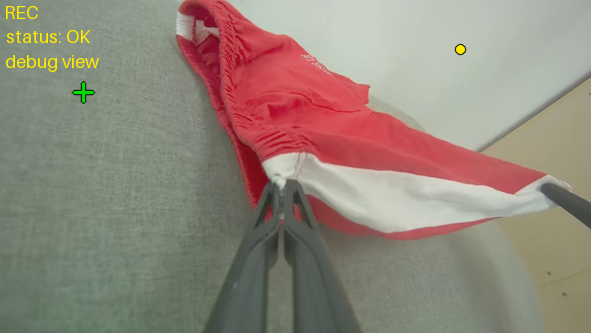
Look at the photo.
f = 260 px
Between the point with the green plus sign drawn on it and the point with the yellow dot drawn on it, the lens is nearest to the point with the green plus sign drawn on it.
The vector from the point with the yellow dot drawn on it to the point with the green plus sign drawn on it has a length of 86.1 centimetres.
